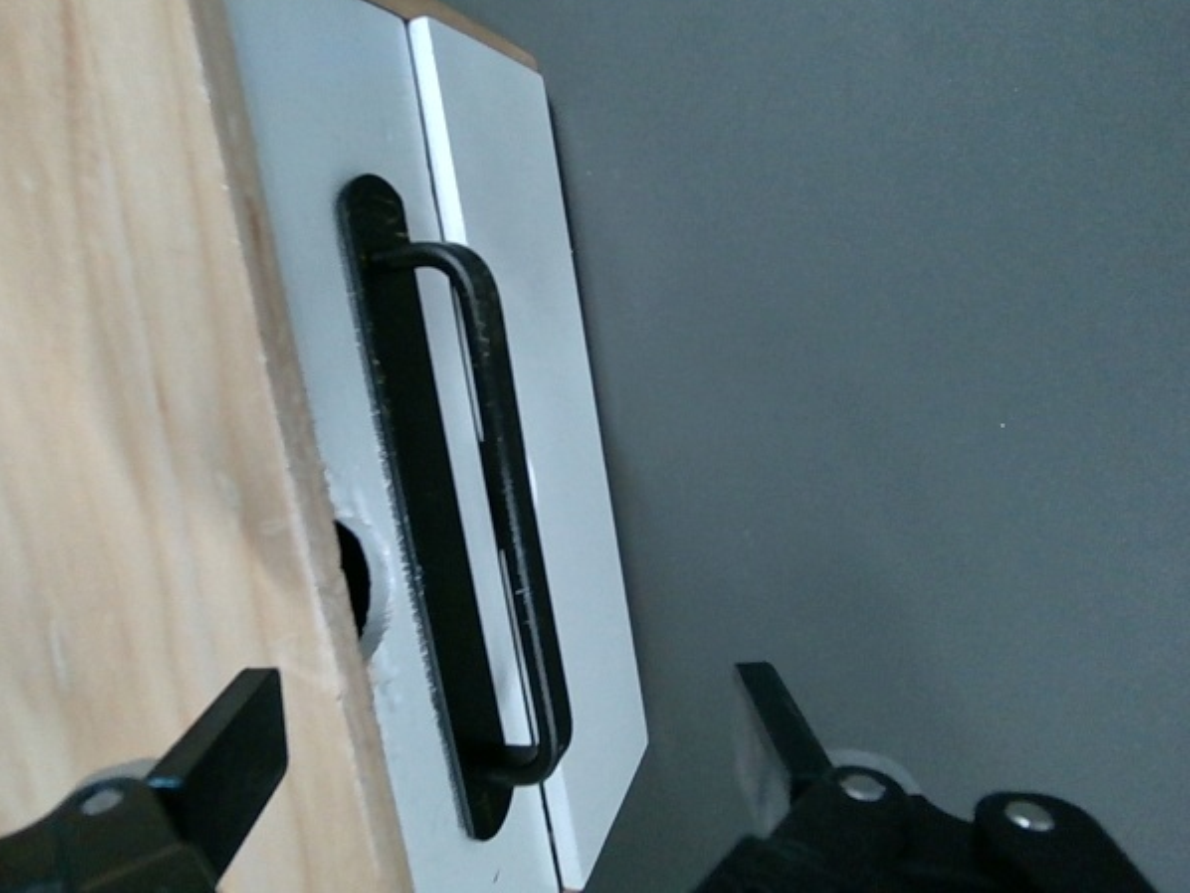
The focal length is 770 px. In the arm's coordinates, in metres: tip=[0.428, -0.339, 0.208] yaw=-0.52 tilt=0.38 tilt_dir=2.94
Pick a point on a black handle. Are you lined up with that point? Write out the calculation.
Black handle: pixel (494, 764)
Spot straight below the gripper: (701, 466)
Error right in the image ≈ -0.033 m
Error up in the image ≈ -0.058 m
Image right, in the arm's axes = (cos(yaw), sin(yaw)) = (cos(-0.52), sin(-0.52)) = (0.868, -0.497)
Image up, in the arm's axes = (-sin(yaw), cos(yaw)) = (0.497, 0.868)
Move = error right · image right + error up · image up = -0.033 · (0.868, -0.497) + (-0.058) · (0.497, 0.868) = (-0.057, -0.034) m
New position = tip + move = (0.428, -0.339) + (-0.057, -0.034) = (0.371, -0.373) m
Length of the move = √((-0.057)² + (-0.034)²) = 0.066 m
Lined up (within 0.02 m)? 0.066 ≥ 0.02, so no
